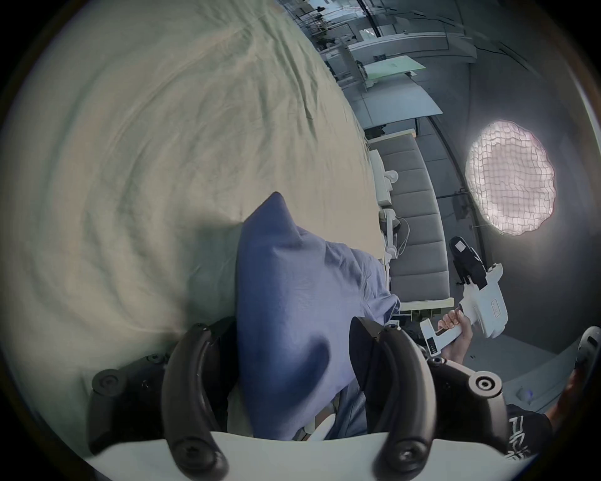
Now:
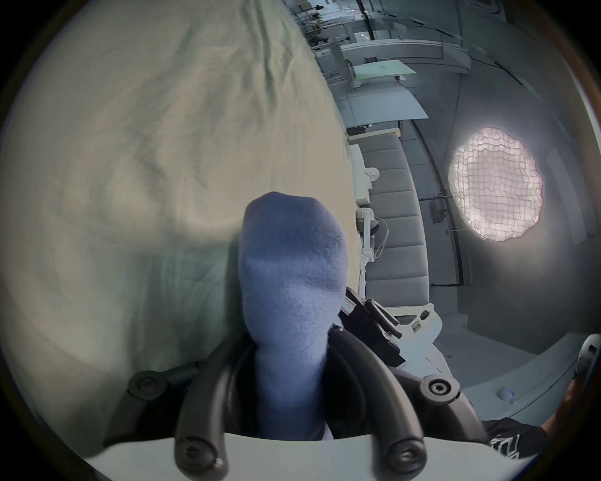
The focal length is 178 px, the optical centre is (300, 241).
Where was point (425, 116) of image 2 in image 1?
[440, 111]
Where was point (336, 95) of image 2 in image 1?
[351, 96]
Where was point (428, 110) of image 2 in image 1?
[441, 105]
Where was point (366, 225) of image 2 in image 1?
[389, 225]
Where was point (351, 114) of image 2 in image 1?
[367, 115]
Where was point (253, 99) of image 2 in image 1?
[305, 141]
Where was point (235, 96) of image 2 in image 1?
[297, 142]
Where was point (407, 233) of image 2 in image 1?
[427, 230]
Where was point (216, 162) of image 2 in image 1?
[297, 192]
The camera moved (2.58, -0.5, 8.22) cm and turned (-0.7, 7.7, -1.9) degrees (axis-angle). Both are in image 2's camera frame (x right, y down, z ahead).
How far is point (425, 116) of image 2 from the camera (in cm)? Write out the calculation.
Match in image 1: (440, 111)
Lens distortion: too large to triangulate
Estimated depth ≈ 185.8 cm
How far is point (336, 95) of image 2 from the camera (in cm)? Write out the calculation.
Match in image 1: (351, 96)
Lens distortion: too large to triangulate
Estimated depth ≈ 289.1 cm
